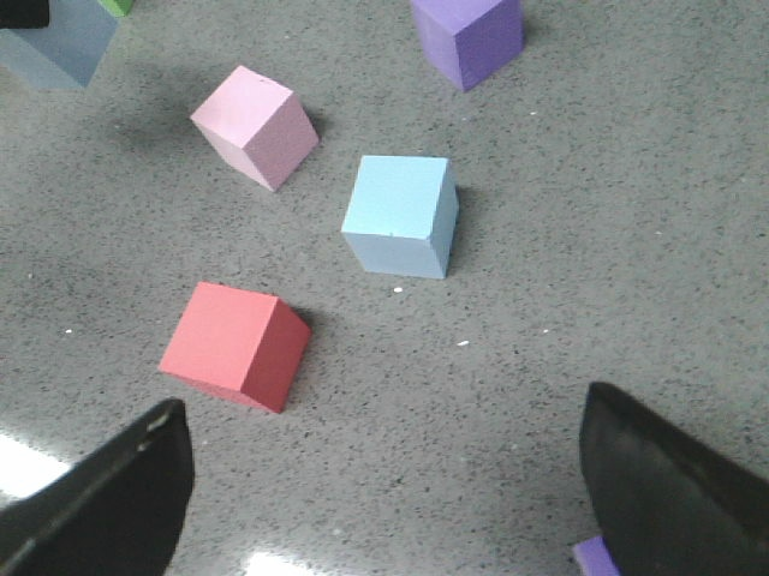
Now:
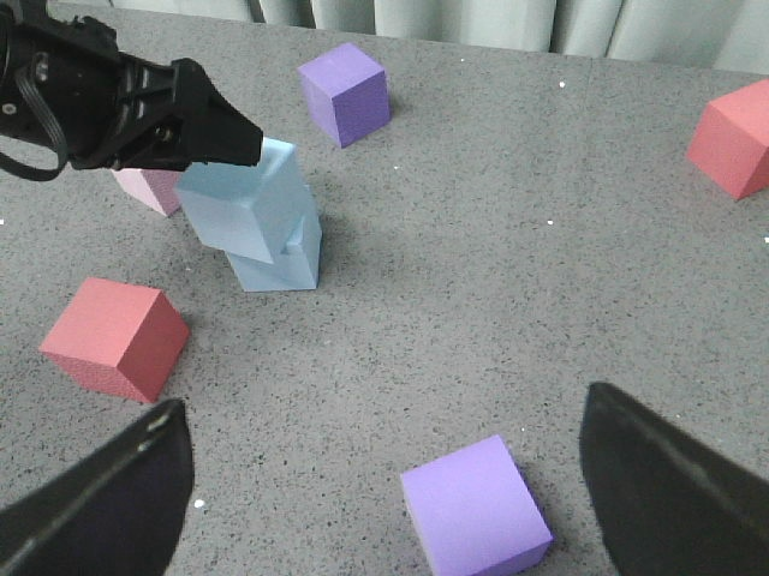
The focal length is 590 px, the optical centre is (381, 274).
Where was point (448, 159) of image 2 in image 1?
[601, 97]
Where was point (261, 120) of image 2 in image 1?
[367, 64]
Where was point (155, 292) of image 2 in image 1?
[272, 300]
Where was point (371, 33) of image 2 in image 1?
out of view
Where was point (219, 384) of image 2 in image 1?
[347, 392]
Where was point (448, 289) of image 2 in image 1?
[610, 275]
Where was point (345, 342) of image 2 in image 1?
[485, 343]
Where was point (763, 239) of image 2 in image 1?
out of view
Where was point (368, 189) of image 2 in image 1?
[499, 144]
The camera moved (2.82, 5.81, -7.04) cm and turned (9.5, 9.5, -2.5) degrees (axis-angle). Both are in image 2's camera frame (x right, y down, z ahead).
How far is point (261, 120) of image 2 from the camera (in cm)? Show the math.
Same point in image 1: (367, 64)
Lens distortion: small
Without the rotation = (367, 64) rotated by (-9.5, -9.5, 2.5) degrees = (277, 164)
Parallax in y = 164 − 120 = 44 px
Pixels from centre = 164 − 274 = -110 px
Depth = (focal length × move down − pixels from centre × move ahead) / parallax = (590 × 5.81 − (-110) × (-7.04)) / 44 = (3427.9 − 774.4) / 44 = 2653.5 / 44 = 60.3 cm
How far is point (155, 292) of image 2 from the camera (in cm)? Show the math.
Same point in image 1: (272, 300)
Lens distortion: small
Without the rotation = (272, 300) rotated by (-9.5, -9.5, 2.5) degrees = (160, 396)
Parallax in y = 396 − 292 = 104 px
Pixels from centre = 396 − 274 = 122 px
Depth = (focal length × move down − pixels from centre × move ahead) / parallax = (590 × 5.81 − 122 × (-7.04)) / 104 = (3427.9 − (-858.88)) / 104 = 4286.78 / 104 = 41.2 cm
